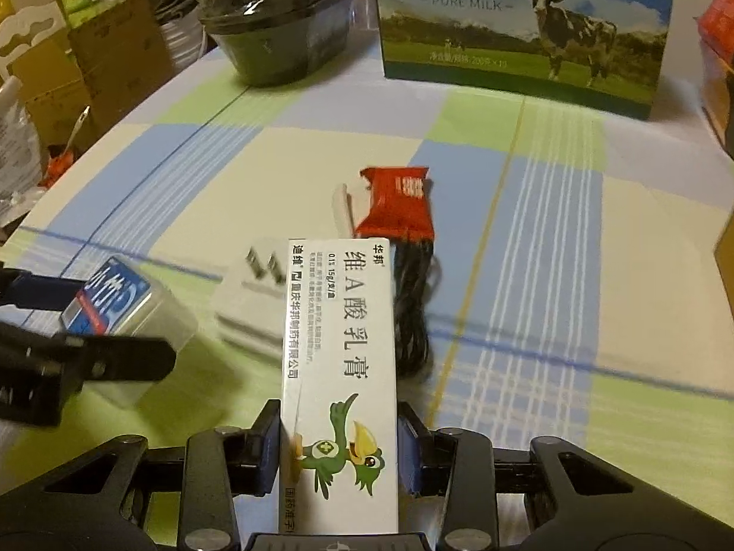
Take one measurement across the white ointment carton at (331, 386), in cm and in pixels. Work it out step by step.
Actual size ≈ 3.4 cm
Endpoints: (282, 386), (395, 386)
Apparent size = 395 - 282 = 113 px
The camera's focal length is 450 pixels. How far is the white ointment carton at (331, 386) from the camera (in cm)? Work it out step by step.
Distance from the camera = focal length × actual size / apparent size = 450 × 3.4 / 113 = 13.5 cm
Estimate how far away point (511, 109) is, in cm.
34.9
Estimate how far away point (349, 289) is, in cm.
14.3
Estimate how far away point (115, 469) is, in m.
0.07
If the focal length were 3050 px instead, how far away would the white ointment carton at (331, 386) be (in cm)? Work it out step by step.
Distance from the camera = focal length × actual size / apparent size = 3050 × 3.4 / 113 = 91.8 cm
